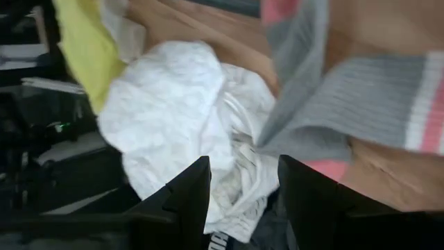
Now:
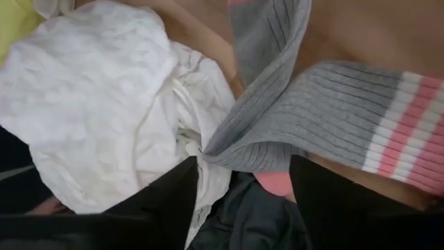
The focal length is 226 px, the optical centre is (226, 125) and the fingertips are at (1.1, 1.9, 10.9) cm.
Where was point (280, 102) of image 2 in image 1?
[314, 95]
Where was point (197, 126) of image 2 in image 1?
[248, 129]
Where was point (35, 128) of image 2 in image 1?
[129, 140]
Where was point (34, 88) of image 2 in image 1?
[127, 111]
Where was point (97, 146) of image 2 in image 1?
[172, 149]
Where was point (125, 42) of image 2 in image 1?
[186, 69]
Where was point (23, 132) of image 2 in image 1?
[121, 144]
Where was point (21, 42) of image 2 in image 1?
[116, 80]
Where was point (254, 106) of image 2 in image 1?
[292, 100]
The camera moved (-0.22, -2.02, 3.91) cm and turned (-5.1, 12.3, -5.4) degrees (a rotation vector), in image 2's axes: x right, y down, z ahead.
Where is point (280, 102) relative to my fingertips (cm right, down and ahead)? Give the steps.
Same point in image 1: (314, 95)
Lens distortion: small
Without the rotation = (314, 95) rotated by (5.1, -12.3, 5.4) degrees = (266, 82)
Parallax in y = 82 - 102 = -20 px
Pixels from centre = 82 - 125 = -43 px
Depth = (focal length * move down - pixels from centre * move ahead) / parallax = (226 * (-2.02) - (-43) * 3.91) / (-20) = (-456.52 - (-168.13)) / (-20) = -288.39 / (-20) = 14.4 cm
Right of the camera = (x - centre x) * depth / focal length = (280 - 226) * 14.4 / 226 = 3.4 cm
Down from the camera = (y - centre y) * depth / focal length = (102 - 125) * 14.4 / 226 = -1.5 cm
From the fingertips = (right, down, depth) - fingertips = (3.4, -1.5, 14.4) - (1.1, 1.9, 10.9) = (2.3, -3.4, 3.5) cm
Is that point where the fingertips would close? no
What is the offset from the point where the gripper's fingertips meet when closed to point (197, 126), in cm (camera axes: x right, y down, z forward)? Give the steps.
Same point in image 1: (248, 129)
Lens distortion: small
Without the rotation = (248, 129) rotated by (5.1, -12.3, 5.4) degrees = (200, 109)
Parallax in y = 109 - 126 = -17 px
Pixels from centre = 109 - 125 = -16 px
Depth = (focal length * move down - pixels from centre * move ahead) / parallax = (226 * (-2.02) - (-16) * 3.91) / (-17) = (-456.52 - (-62.56)) / (-17) = -393.96 / (-17) = 23.2 cm
Right of the camera = (x - centre x) * depth / focal length = (197 - 226) * 23.2 / 226 = -3.0 cm
Down from the camera = (y - centre y) * depth / focal length = (126 - 125) * 23.2 / 226 = 0.1 cm
From the fingertips = (right, down, depth) - fingertips = (-3.0, 0.1, 23.2) - (1.1, 1.9, 10.9) = (-4.1, -1.8, 12.3) cm
Is that point where the fingertips would close? no
